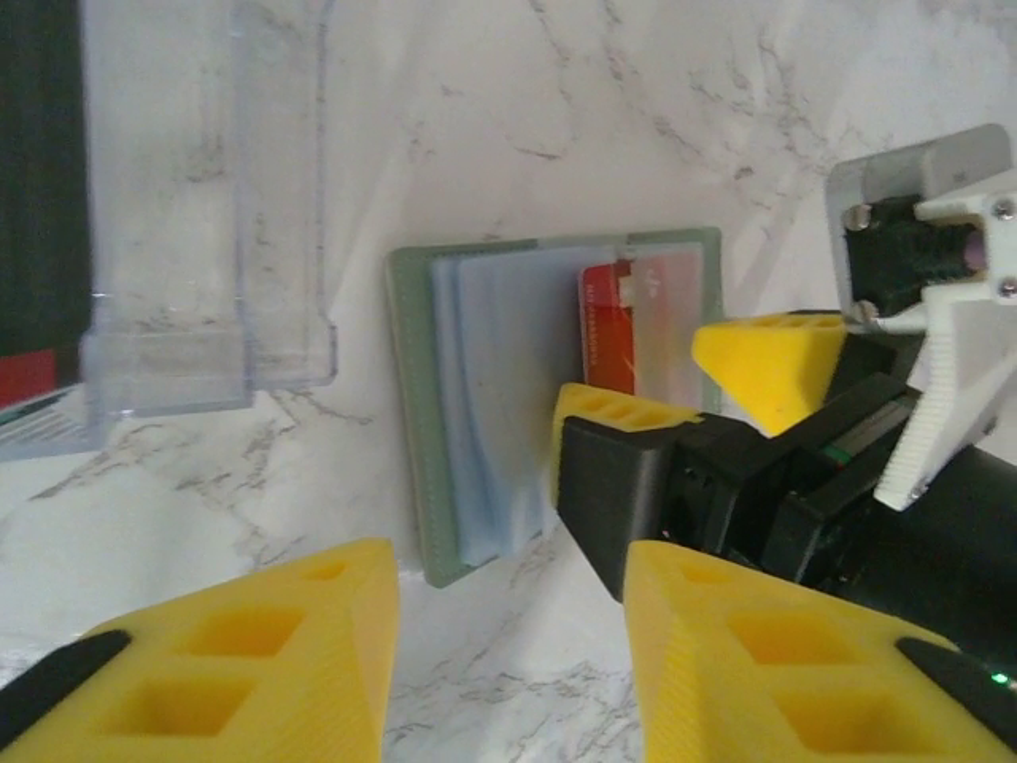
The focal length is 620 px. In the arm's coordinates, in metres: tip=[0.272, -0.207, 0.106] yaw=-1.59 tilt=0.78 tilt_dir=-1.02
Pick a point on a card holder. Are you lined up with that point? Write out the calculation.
Card holder: at (479, 399)
Spot straight below the gripper: (290, 452)
Offset right in the picture ≈ 0.060 m
Offset up in the picture ≈ 0.009 m
Picture right, in the arm's axes = (cos(yaw), sin(yaw)) = (cos(-1.59), sin(-1.59)) = (-0.019, -1.000)
Picture up, in the arm's axes = (-sin(yaw), cos(yaw)) = (1.000, -0.019)
Move = offset right × picture right + offset up × picture up = 0.060 × (-0.019, -1.000) + 0.009 × (1.000, -0.019) = (0.008, -0.060) m
Target = tip + move = (0.272, -0.207) + (0.008, -0.060) = (0.280, -0.267) m
Length of the move = √(0.008² + (-0.060)²) = 0.061 m
Lined up (within 0.02 m)? 0.061 ≥ 0.02, so no
